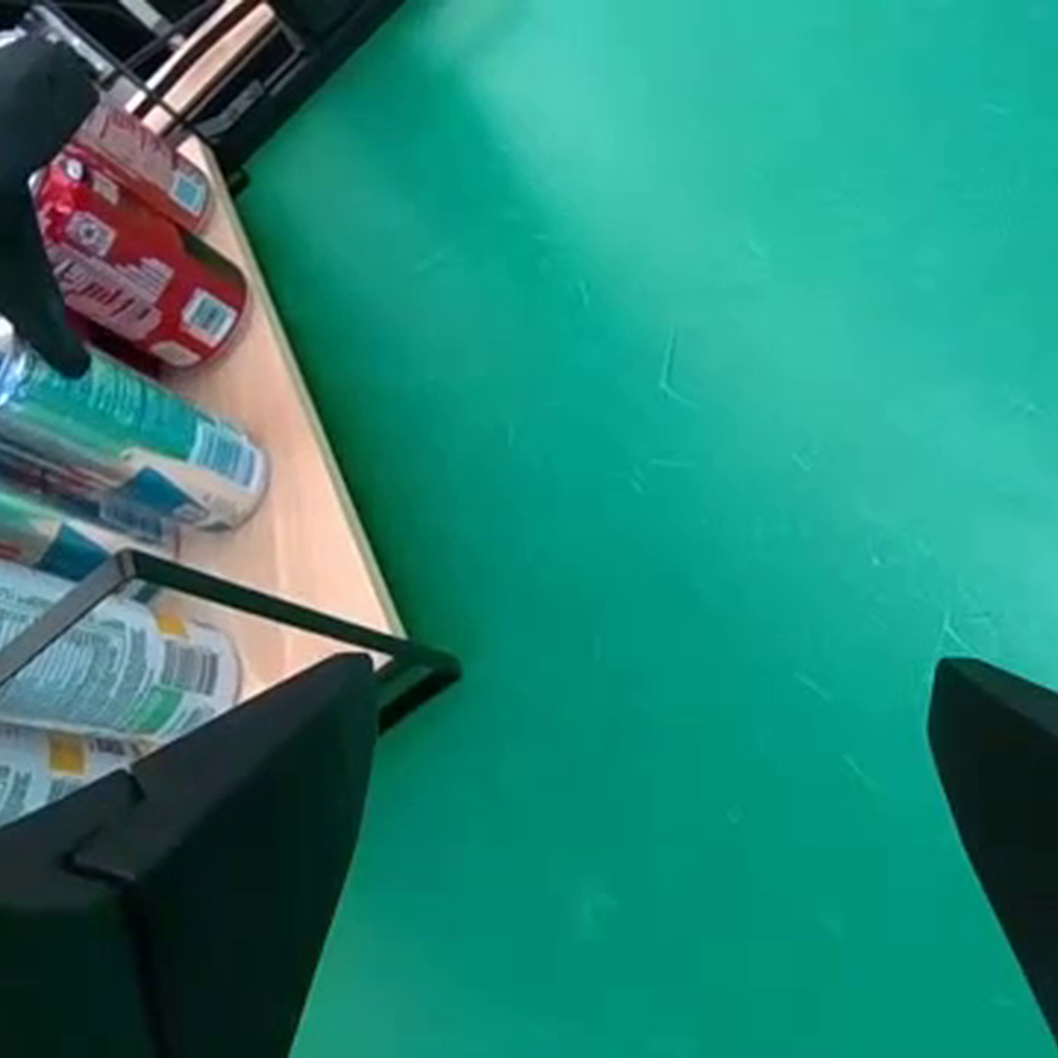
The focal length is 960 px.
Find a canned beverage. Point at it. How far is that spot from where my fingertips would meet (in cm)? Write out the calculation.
Where the fingertips would meet: at (663, 695), depth ~ 10.9 cm
Canned beverage: at (104, 427), depth ~ 39.4 cm
Ahead = object depth - fingertip depth = 39.4 - 10.9 = 28.5 cm
Right of the fingertips ~ -20.5 cm
Down from the fingertips ~ -6.2 cm
Distance = sqrt(ahead**2 + right**2 + down**2) = sqrt(28.5**2 + (-20.5)**2 + (-6.2)**2) = 35.7 cm
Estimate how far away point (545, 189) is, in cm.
50.0
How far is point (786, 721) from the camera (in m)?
0.346
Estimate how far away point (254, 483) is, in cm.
45.2
